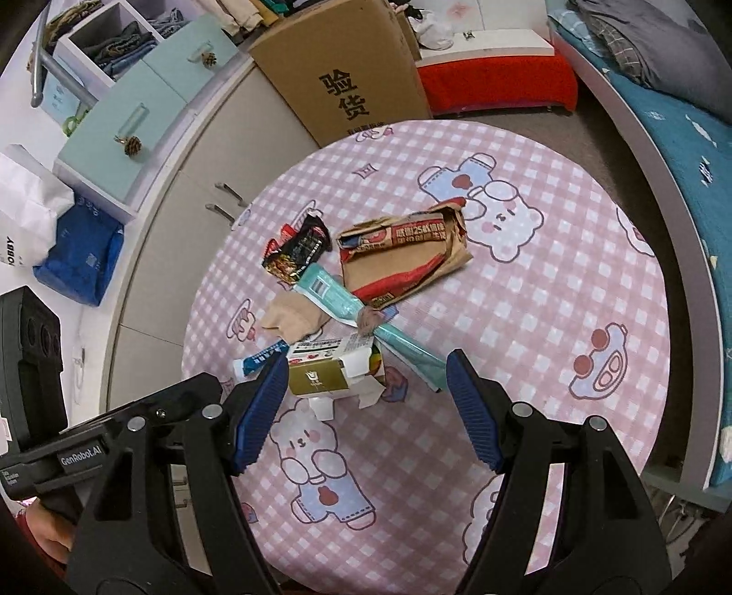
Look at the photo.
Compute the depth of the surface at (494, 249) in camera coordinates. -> 22.8 cm.
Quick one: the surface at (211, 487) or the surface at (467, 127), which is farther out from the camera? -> The surface at (467, 127).
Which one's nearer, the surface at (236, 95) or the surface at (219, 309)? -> The surface at (219, 309).
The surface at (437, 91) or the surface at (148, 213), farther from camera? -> The surface at (437, 91).
